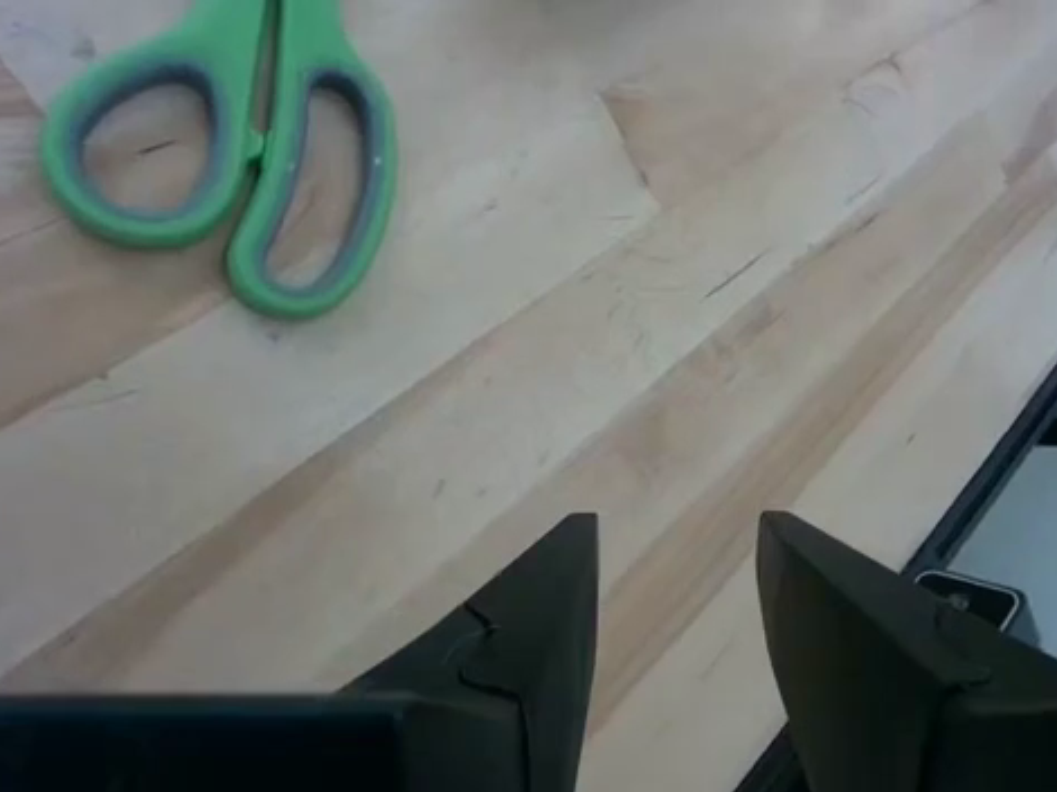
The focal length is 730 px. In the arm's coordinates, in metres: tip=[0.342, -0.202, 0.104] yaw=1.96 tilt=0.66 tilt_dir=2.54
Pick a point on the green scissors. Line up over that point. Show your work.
Green scissors: pixel (230, 167)
Going straight down, the gripper lands at: (430, 477)
Gap right in the image ≈ -0.052 m
Gap up in the image ≈ 0.080 m
Image right, in the arm's axes = (cos(yaw), sin(yaw)) = (cos(1.96), sin(1.96)) = (-0.379, 0.925)
Image up, in the arm's axes = (-sin(yaw), cos(yaw)) = (-0.925, -0.379)
Move = gap right × image right + gap up × image up = -0.052 × (-0.379, 0.925) + 0.080 × (-0.925, -0.379) = (-0.054, -0.078) m
Target = tip + move = (0.342, -0.202) + (-0.054, -0.078) = (0.288, -0.280) m
Distance to move = √((-0.054)² + (-0.078)²) = 0.095 m
Lined up before moving (within 0.02 m)? 0.095 ≥ 0.02, so no
